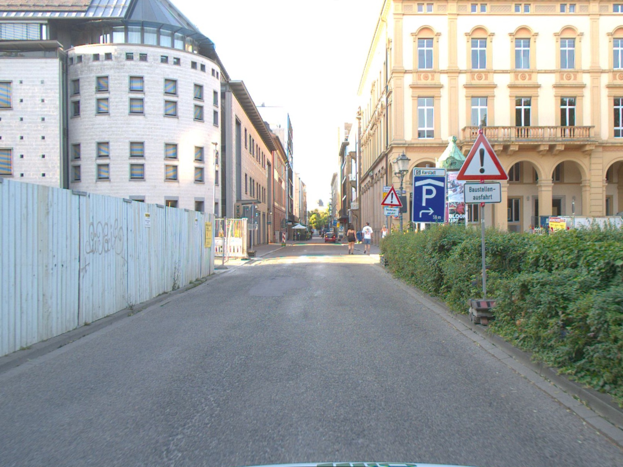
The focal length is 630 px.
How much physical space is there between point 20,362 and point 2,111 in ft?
109

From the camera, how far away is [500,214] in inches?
1764

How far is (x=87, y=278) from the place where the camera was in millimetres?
10040

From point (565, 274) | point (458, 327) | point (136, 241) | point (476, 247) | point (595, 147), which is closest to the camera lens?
point (565, 274)

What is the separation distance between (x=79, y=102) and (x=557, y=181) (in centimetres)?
3512

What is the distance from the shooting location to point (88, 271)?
33.1ft

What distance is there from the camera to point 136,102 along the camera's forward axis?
36833 millimetres

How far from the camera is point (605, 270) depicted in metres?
7.35

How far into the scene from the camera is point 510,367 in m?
7.31

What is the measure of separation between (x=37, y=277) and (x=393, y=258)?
1454 centimetres

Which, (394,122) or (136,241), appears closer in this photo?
(136,241)

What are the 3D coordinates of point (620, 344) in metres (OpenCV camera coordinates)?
(2.71, 0.93, 5.43)

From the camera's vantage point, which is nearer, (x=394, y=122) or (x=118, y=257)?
(x=118, y=257)

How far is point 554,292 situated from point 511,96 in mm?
40532

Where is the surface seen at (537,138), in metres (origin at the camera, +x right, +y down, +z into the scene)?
(15.86, -6.38, 43.61)

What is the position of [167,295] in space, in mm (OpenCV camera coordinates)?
(-3411, 1400, 15073)

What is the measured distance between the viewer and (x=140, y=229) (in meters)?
13.1

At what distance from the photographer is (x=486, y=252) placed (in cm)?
1166

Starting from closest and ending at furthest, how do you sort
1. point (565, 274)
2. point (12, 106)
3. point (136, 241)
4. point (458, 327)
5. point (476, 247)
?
point (565, 274) < point (458, 327) < point (476, 247) < point (136, 241) < point (12, 106)

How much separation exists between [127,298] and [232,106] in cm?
3413

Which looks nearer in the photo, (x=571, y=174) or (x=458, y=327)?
(x=458, y=327)

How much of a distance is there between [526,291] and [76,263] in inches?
256

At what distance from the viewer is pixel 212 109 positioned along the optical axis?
3992 cm
